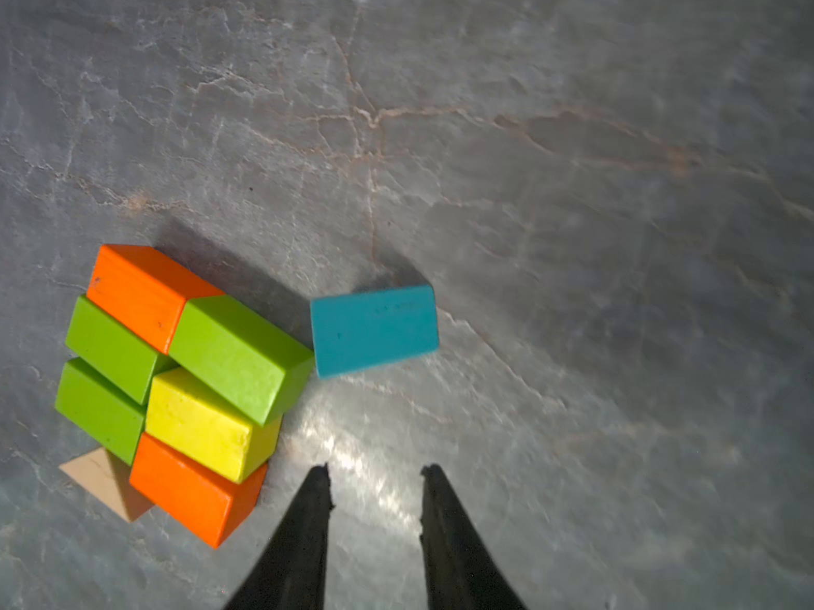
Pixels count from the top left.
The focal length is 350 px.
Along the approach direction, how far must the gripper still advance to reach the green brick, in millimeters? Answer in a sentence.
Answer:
Depth-wise, along the approach, the green brick lies in front of the fingers by 63 millimetres.
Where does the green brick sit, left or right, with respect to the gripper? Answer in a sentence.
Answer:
In the photo, the green brick is found to the left of the gripper.
